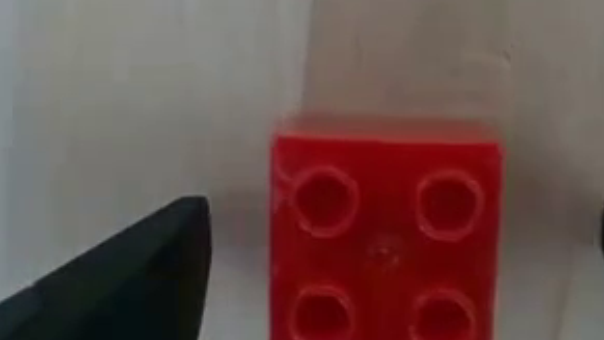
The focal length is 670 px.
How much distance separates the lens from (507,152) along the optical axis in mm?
107

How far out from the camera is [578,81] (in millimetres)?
104

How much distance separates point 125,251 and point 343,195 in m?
0.029

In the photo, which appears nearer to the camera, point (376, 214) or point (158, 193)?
point (376, 214)

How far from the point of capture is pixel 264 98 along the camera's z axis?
0.356 ft

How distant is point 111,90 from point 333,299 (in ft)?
0.163

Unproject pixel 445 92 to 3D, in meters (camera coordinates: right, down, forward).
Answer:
(0.023, -0.013, 0.106)

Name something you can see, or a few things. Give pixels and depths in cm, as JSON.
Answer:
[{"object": "red square block", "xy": [387, 241], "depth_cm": 9.2}]

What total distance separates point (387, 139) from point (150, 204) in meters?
0.045

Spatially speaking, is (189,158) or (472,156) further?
(189,158)

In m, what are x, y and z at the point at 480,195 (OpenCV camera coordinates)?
(0.024, 0.003, 0.088)

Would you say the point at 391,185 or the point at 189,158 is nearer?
the point at 391,185

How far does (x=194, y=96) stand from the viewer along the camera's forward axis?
109 mm

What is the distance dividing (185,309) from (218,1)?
4.7 cm

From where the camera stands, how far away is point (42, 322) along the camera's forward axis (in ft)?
0.222

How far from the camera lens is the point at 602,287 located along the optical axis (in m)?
0.111

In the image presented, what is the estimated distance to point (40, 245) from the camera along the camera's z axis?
117 millimetres

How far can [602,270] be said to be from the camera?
0.360 ft
